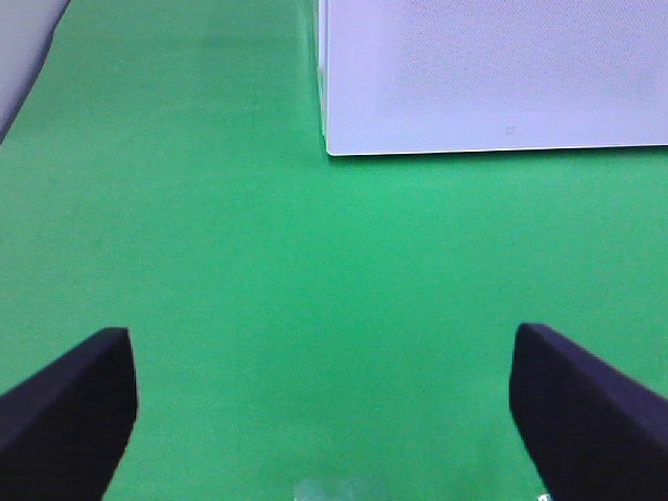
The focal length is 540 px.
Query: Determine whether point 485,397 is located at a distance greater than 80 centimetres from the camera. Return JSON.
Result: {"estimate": false}
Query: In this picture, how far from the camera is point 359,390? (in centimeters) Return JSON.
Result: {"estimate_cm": 36.4}
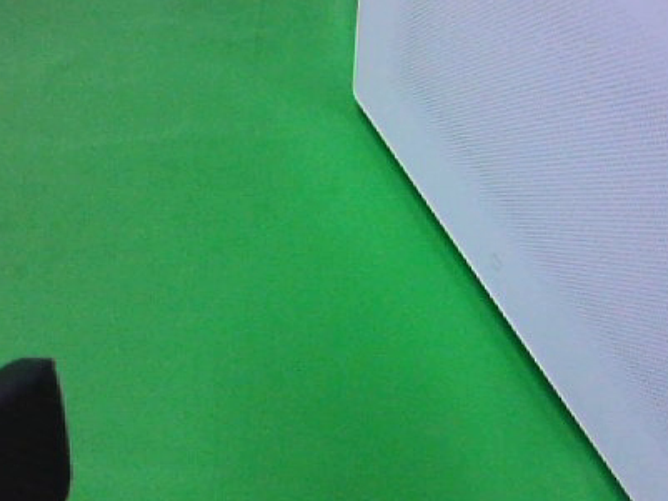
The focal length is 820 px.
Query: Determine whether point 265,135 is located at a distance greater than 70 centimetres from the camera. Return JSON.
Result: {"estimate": false}
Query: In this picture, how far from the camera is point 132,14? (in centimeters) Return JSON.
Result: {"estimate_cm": 57.2}
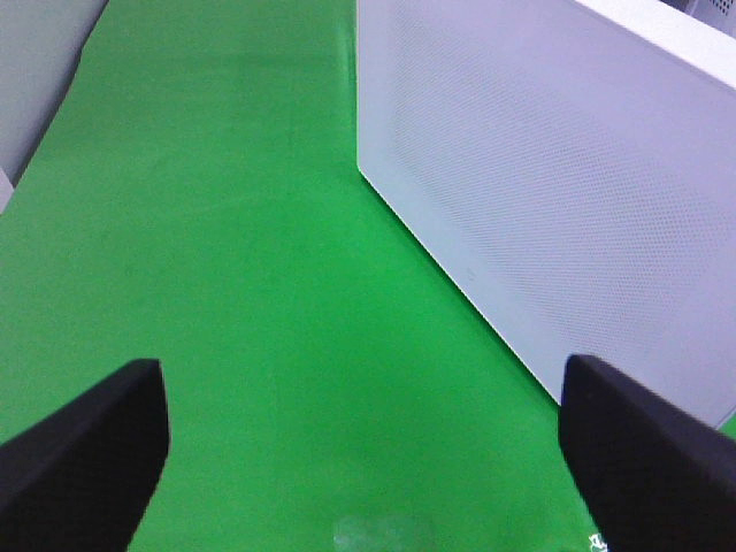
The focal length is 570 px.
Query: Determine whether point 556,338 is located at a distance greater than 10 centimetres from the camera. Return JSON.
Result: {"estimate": true}
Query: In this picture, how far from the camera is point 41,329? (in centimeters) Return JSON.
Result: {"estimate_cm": 40.9}
